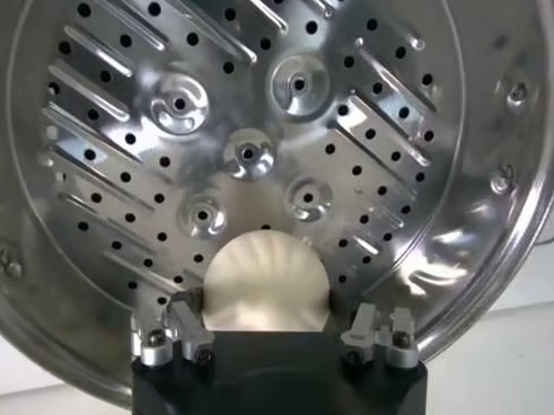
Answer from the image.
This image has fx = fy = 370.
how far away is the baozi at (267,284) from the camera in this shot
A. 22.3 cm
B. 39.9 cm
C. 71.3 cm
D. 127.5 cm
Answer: A. 22.3 cm
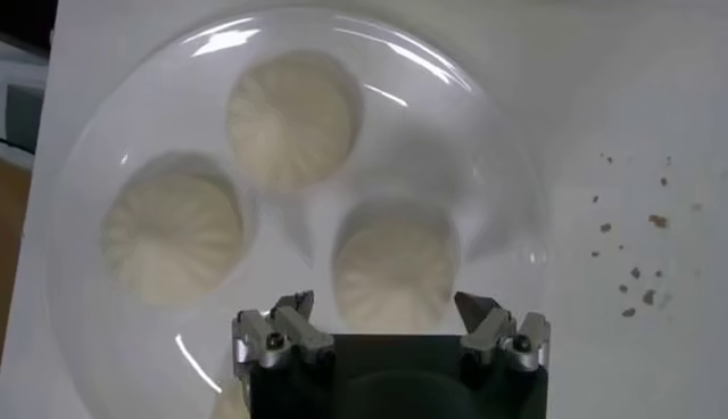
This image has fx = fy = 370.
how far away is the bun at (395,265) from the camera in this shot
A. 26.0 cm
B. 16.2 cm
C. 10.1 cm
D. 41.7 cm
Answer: A. 26.0 cm
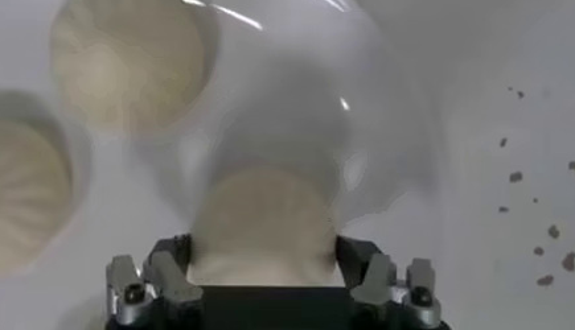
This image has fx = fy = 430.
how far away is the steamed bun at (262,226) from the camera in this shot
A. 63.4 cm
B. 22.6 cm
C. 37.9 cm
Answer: B. 22.6 cm
